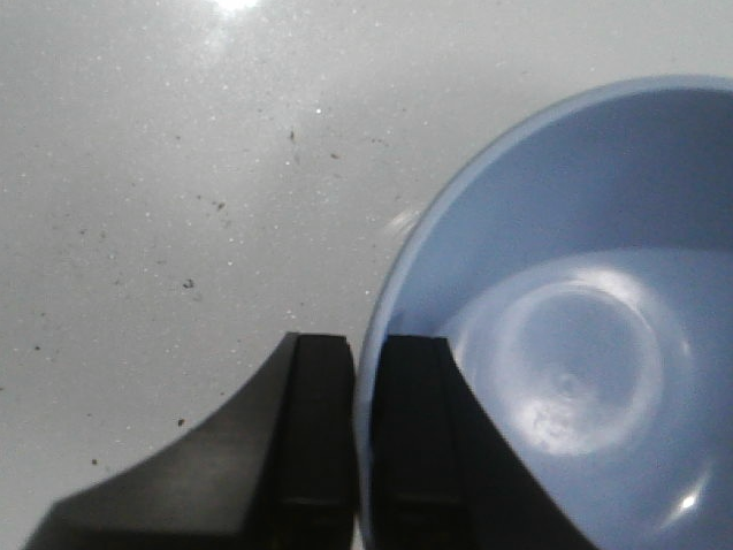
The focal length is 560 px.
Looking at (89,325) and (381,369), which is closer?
(381,369)

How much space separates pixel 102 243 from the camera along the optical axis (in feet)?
0.499

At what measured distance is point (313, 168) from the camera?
0.158 meters

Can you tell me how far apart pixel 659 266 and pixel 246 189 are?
116 mm

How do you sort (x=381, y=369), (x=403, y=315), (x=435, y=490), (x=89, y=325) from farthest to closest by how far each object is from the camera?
(x=89, y=325), (x=403, y=315), (x=381, y=369), (x=435, y=490)

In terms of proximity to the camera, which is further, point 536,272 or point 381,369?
point 536,272

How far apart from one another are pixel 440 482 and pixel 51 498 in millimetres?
121

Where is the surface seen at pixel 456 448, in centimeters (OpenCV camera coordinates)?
(1.3, 2.5, 8.2)

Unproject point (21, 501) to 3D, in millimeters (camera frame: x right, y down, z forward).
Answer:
(-89, 58, 149)

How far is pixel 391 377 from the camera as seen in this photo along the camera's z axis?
99 mm

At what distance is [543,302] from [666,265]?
3.5cm

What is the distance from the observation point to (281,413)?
0.086 metres

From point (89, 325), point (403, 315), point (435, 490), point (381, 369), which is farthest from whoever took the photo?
point (89, 325)

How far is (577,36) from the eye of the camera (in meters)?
0.166

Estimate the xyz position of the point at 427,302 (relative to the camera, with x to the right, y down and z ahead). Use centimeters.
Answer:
(1.5, 0.7, 14.1)

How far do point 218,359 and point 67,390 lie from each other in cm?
3.9

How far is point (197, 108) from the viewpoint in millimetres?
155

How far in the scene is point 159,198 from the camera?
15.4cm

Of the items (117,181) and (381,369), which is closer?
(381,369)

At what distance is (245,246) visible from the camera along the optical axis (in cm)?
15.6

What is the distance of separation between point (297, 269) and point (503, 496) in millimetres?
96

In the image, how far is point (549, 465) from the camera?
15.9cm

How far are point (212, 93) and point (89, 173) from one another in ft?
0.129
